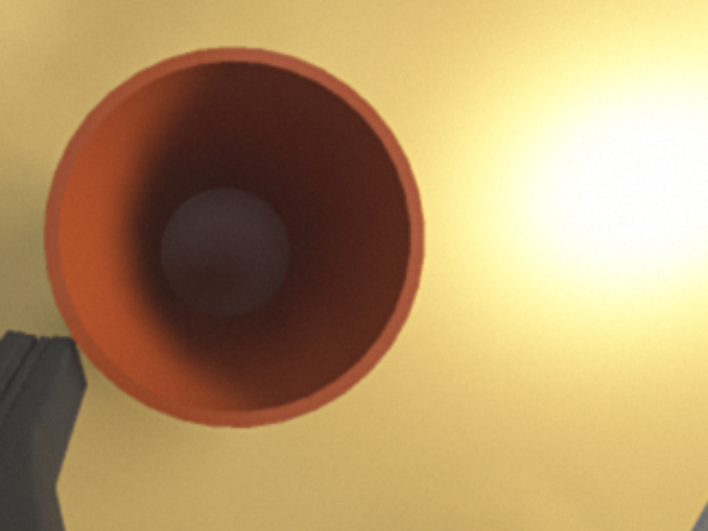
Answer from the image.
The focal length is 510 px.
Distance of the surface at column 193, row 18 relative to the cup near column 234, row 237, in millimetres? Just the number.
85
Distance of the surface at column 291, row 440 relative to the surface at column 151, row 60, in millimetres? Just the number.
146
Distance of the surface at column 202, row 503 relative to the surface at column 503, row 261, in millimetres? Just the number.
146
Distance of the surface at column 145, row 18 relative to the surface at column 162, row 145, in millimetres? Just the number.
87
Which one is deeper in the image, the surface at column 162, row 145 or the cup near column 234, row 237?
cup near column 234, row 237
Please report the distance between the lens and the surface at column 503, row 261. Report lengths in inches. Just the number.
7.8
